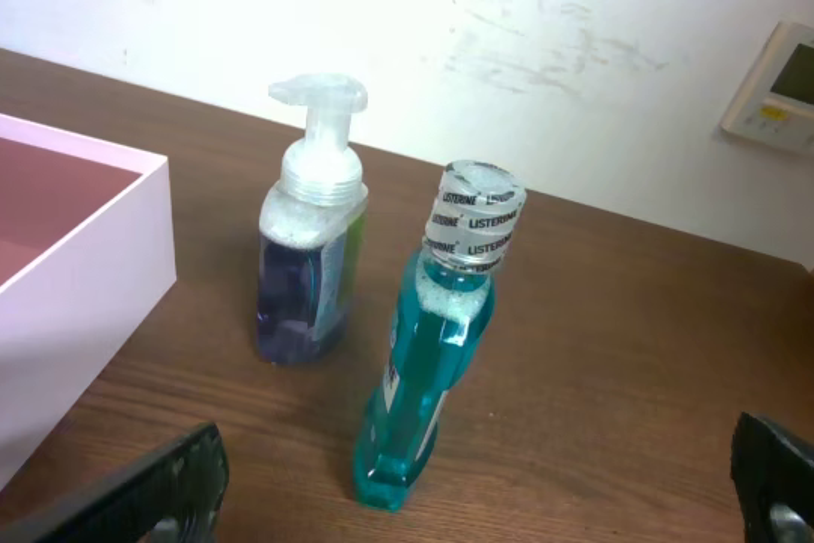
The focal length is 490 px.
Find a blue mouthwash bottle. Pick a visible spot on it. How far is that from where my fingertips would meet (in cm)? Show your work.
Where the fingertips would meet: at (458, 449), depth ≈ 9.5 cm
Blue mouthwash bottle: at (445, 299), depth ≈ 18.5 cm
Forward = object depth - fingertip depth = 18.5 - 9.5 = 9.0 cm
Right of the fingertips ≈ -0.5 cm
Down from the fingertips ≈ -2.4 cm
Total distance = sqrt(forward^2 + right^2 + down^2) = sqrt(9.0^2 + (-0.5)^2 + (-2.4)^2) = 9.3 cm
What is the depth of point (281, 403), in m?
0.28
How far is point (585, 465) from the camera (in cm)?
30.7
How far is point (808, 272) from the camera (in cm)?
69.9
